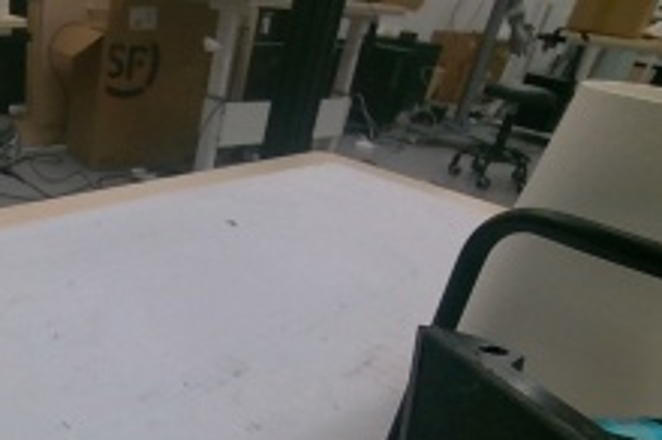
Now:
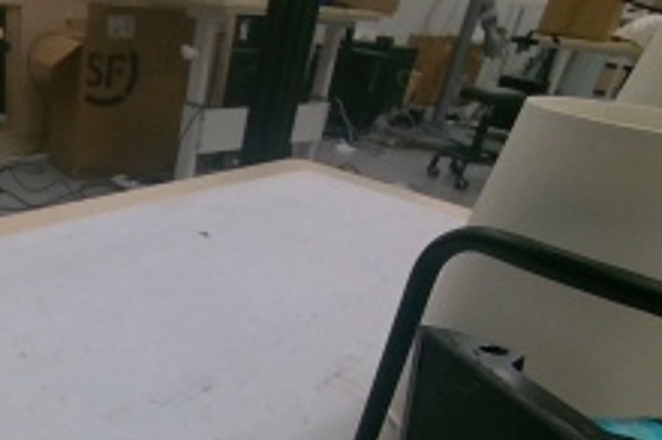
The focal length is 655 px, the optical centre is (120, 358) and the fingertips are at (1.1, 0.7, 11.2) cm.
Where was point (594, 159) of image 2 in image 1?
[654, 141]
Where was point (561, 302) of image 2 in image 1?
[611, 284]
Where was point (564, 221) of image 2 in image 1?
[617, 203]
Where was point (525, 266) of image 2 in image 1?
[576, 246]
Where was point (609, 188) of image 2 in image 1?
out of view
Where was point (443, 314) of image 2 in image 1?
[489, 298]
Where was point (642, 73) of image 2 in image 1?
out of view
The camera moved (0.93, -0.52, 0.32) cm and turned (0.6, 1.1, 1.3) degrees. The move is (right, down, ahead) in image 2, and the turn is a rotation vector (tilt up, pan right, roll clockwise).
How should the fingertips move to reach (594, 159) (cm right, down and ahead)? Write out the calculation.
Same point in image 1: (654, 141)
Lens distortion: small
Without the rotation = (654, 141) rotated by (-0.6, -1.1, -1.3) degrees = (627, 140)
Disparity in x = 627 − 594 = 33 px
Pixels from centre = 627 − 120 = 507 px
Depth = (focal length × move right − pixels from centre × move ahead) ÷ disparity = (655 × 0.93 − 507 × 0.32) ÷ 33 = (609.15 − 162.24) ÷ 33 = 446.91 ÷ 33 = 13.5 cm
Right of the camera ≈ 9.9 cm
Down from the camera ≈ -4.2 cm
Offset = (right, down, depth) − fingertips = (9.9, -4.2, 13.5) − (1.1, 0.7, 11.2) = (8.8, -4.9, 2.3) cm
Would closing now pinch that exact spot? no
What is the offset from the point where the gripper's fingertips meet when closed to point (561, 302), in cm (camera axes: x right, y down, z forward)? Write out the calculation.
Same point in image 1: (611, 284)
Lens distortion: small, but the point shifts too little to triangulate reliably
Depth by eye ≈ 14.5 cm
Right of the camera = (x − centre x) × depth ÷ focal length = (561 − 120) × 14.5 ÷ 655 = 9.8 cm
Down from the camera = (y − centre y) × depth ÷ focal length = (302 − 358) × 14.5 ÷ 655 = -1.2 cm
Offset = (right, down, depth) − fingertips = (9.8, -1.2, 14.5) − (1.1, 0.7, 11.2) = (8.7, -1.9, 3.3) cm
Would closing now pinch that exact spot? no
